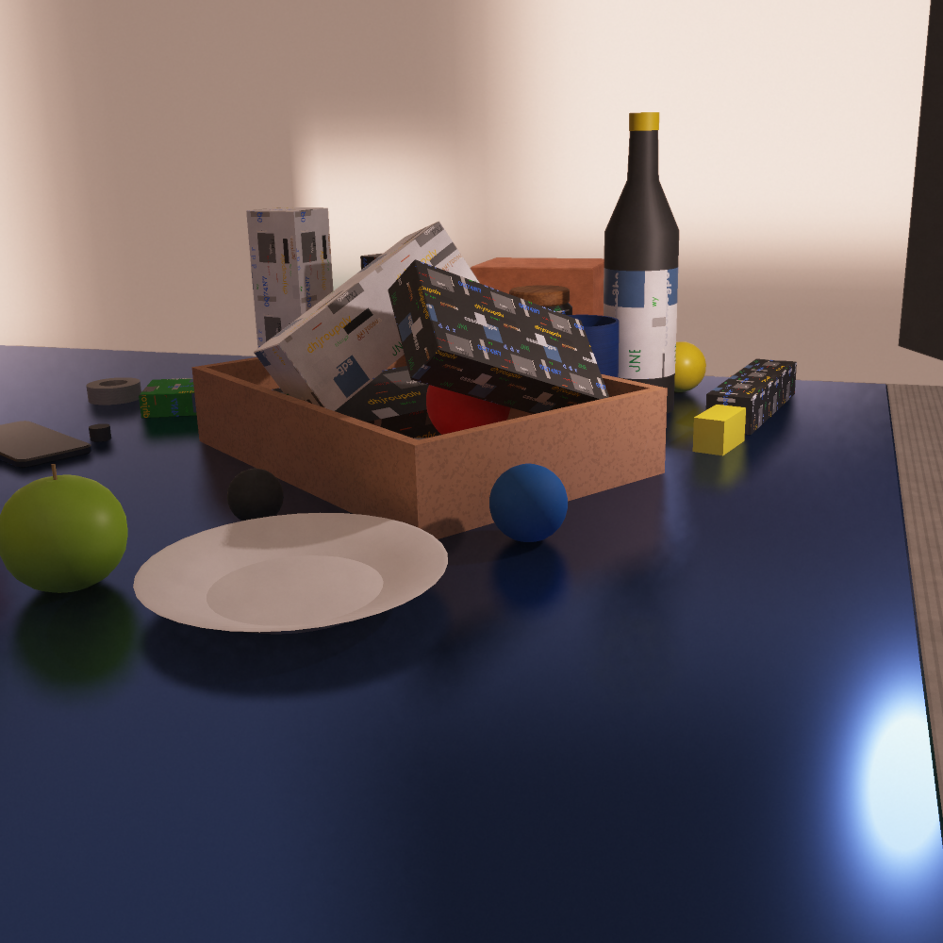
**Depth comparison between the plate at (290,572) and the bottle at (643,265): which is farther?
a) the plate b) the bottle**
b) the bottle

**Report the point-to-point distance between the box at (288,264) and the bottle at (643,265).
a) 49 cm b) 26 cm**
a) 49 cm

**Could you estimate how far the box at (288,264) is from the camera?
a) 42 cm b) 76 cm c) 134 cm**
c) 134 cm

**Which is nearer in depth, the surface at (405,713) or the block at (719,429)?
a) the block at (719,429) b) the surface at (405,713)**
b) the surface at (405,713)

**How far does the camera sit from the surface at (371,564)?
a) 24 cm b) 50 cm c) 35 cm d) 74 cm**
d) 74 cm

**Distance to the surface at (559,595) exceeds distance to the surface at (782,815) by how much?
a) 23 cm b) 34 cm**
a) 23 cm

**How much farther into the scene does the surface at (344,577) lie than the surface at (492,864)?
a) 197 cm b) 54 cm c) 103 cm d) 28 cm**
d) 28 cm

